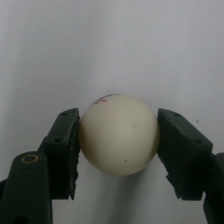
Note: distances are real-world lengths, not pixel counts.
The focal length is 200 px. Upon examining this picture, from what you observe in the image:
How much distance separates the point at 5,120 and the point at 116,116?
96mm

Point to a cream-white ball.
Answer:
(118, 140)

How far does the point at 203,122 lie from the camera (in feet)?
0.408

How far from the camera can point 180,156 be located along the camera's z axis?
7.4cm

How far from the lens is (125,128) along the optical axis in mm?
79

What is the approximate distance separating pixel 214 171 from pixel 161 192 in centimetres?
7.1

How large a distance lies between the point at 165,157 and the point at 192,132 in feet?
0.057

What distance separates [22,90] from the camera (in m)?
0.136

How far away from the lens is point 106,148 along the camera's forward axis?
0.260 feet

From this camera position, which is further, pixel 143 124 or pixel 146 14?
pixel 146 14

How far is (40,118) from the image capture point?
0.135 metres

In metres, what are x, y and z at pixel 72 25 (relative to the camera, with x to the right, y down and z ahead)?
(-0.026, -0.057, 0.132)

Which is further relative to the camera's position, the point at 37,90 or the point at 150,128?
the point at 37,90

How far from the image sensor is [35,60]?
0.443ft

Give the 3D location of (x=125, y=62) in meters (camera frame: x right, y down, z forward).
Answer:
(0.008, -0.032, 0.129)

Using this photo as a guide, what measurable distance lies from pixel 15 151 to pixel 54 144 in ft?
0.279

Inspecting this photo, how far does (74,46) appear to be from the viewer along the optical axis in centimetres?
13.2

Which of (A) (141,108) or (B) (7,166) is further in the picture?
(B) (7,166)
